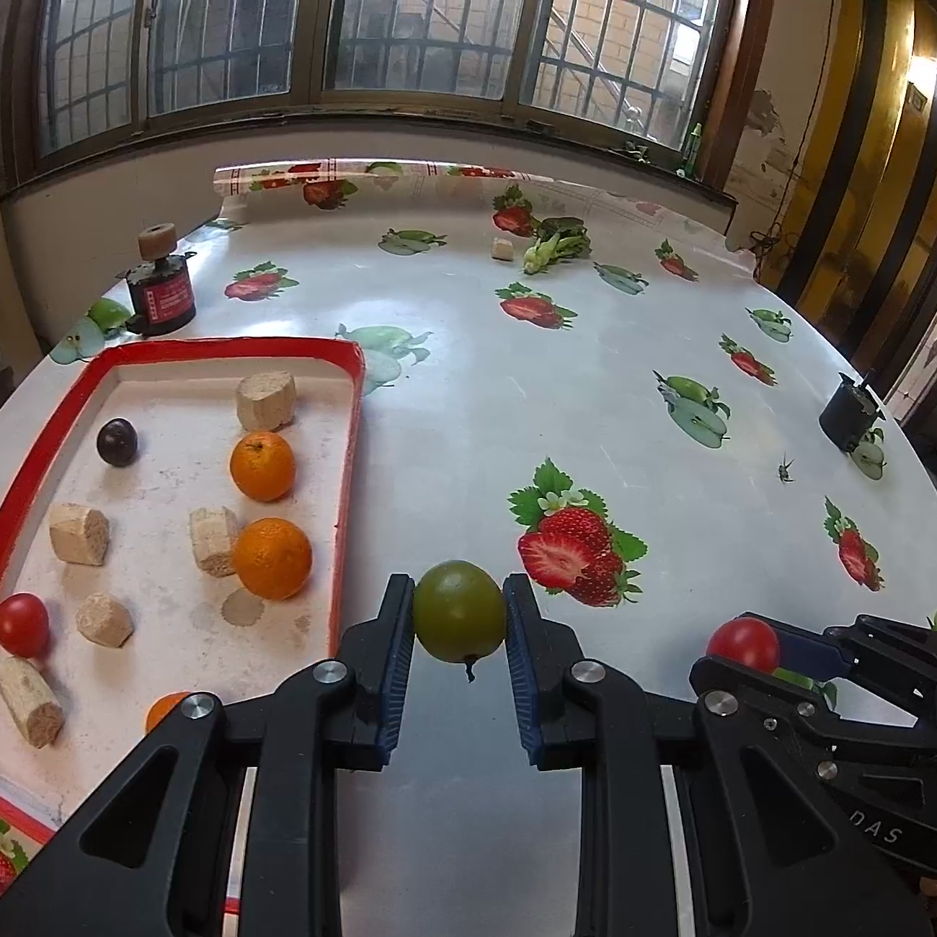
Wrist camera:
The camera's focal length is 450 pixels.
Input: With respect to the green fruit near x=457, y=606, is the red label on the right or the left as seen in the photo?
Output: Left
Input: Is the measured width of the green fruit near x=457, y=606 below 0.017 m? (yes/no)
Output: No
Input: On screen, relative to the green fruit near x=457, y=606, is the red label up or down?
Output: Up
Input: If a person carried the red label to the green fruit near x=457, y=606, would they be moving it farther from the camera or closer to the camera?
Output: Closer
